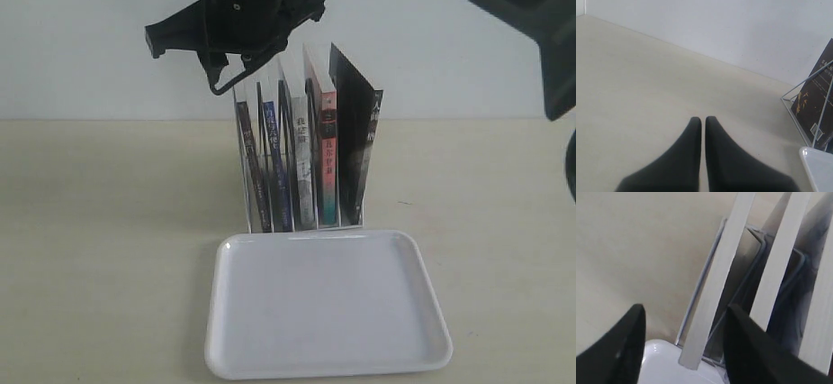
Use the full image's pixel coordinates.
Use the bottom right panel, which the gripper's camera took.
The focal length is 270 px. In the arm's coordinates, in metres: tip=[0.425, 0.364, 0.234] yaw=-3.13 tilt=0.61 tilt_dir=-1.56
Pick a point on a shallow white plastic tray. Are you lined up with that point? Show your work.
Shallow white plastic tray: pixel (673, 372)
Spot straight below the gripper: (686, 323)
Error right in the image ≈ -0.012 m
Error up in the image ≈ -0.058 m
Image right, in the arm's axes = (cos(yaw), sin(yaw)) = (cos(-3.13), sin(-3.13)) = (-1.000, -0.012)
Image up, in the arm's axes = (-sin(yaw), cos(yaw)) = (0.012, -1.000)
Move = error right · image right + error up · image up = -0.012 · (-1.000, -0.012) + (-0.058) · (0.012, -1.000) = (0.011, 0.058) m
Target = tip + move = (0.425, 0.364) + (0.011, 0.058) = (0.436, 0.422) m
Distance to move = √(0.011² + 0.058²) = 0.059 m
Lined up (within 0.02 m)? 0.059 ≥ 0.02, so no
